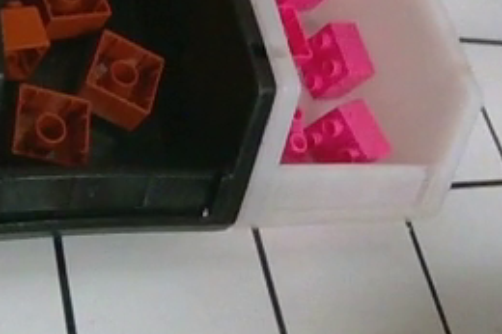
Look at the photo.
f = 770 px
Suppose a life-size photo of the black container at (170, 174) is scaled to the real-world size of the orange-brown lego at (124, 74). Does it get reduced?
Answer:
yes
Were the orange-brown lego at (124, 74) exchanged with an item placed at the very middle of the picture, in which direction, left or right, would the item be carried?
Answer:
left
